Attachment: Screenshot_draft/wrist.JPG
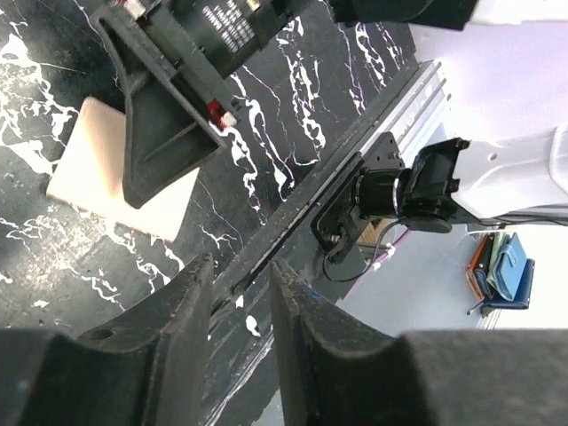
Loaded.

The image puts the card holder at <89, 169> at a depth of 27.2 centimeters.
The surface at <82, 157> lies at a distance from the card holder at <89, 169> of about 0.9 centimeters.
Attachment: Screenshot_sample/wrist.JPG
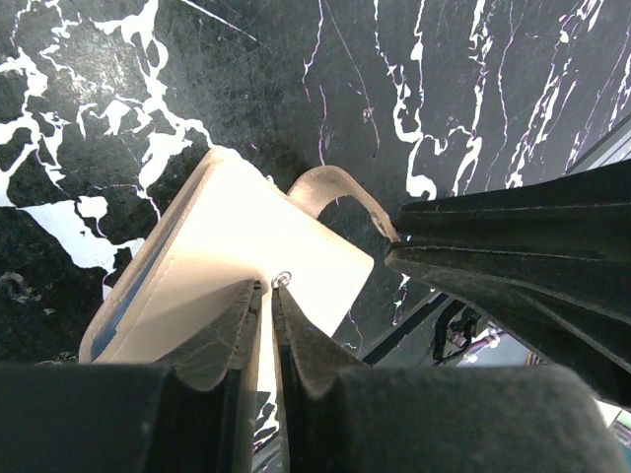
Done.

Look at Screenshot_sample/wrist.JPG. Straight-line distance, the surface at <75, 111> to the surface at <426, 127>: 15.4 centimeters.
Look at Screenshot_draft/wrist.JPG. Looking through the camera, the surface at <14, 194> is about 24.2 centimeters away.
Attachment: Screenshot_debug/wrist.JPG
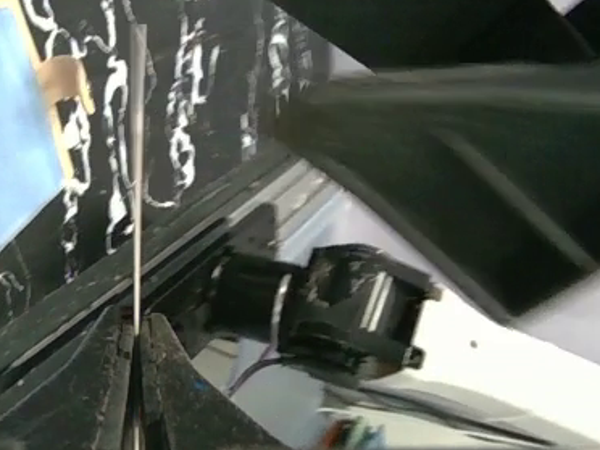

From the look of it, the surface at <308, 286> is 47.1 centimeters from the camera.
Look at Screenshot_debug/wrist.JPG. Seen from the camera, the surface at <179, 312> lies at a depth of 47.5 centimeters.
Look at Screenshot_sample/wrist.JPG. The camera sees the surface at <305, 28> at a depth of 13.1 centimeters.
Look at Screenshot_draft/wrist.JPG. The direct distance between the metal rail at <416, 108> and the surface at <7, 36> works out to 53.6 centimeters.
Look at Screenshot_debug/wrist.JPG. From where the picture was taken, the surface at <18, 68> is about 30.1 centimeters away.
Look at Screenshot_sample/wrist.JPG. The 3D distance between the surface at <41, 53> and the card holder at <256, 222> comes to 7.1 centimeters.
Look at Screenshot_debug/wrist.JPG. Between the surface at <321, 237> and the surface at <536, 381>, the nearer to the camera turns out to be the surface at <536, 381>.
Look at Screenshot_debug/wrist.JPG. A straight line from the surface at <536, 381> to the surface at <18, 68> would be 35.7 centimeters long.
